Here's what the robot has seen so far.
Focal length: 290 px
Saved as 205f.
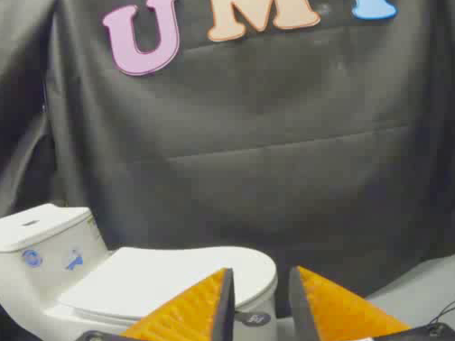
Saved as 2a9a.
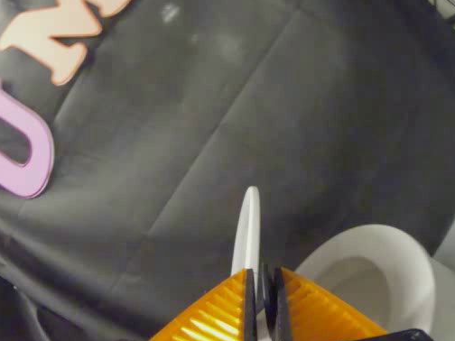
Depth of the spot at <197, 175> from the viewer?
around 0.573 m
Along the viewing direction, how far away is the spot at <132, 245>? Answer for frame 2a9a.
around 0.625 m
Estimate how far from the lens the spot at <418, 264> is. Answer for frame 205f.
around 0.811 m
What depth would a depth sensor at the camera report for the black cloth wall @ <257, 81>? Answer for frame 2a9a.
around 0.527 m
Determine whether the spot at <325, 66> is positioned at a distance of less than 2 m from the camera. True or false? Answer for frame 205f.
true
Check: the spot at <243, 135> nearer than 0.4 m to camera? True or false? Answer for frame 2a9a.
false
